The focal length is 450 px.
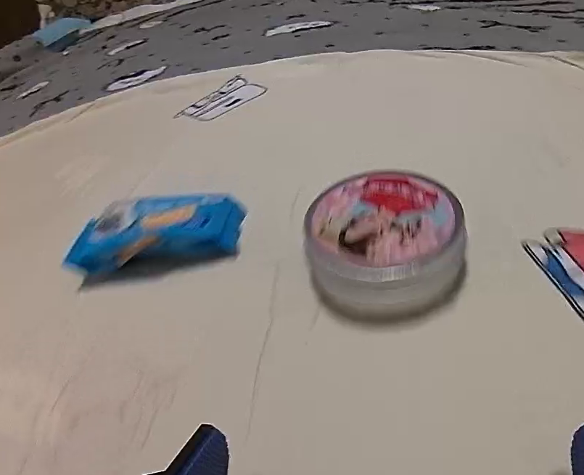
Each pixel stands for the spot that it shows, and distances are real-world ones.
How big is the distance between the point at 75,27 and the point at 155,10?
269 mm

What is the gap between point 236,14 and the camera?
2.521ft

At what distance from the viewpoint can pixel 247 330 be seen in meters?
0.187

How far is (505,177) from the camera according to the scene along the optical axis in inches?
9.24

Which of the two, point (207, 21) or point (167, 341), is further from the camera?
point (207, 21)

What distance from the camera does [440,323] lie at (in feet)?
0.549

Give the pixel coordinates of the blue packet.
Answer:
(154,238)

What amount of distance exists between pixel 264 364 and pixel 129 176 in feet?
0.703

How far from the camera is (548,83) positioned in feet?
1.069

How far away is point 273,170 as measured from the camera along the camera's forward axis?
0.922ft

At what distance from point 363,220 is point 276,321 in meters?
0.056

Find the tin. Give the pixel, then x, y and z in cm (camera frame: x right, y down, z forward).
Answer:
(384, 242), at (3.6, 0.2, 17.1)

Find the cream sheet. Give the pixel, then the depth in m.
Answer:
(397, 383), 0.151 m

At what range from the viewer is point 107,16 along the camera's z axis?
54.73 inches

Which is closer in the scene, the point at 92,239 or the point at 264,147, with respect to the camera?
the point at 92,239

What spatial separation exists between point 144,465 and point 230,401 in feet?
0.142

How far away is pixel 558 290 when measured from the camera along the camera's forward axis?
0.544 feet

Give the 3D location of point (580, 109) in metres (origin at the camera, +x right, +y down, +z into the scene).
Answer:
(0.216, -0.110, 0.286)

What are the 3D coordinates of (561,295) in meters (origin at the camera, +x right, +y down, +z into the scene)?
(0.114, 0.022, 0.164)
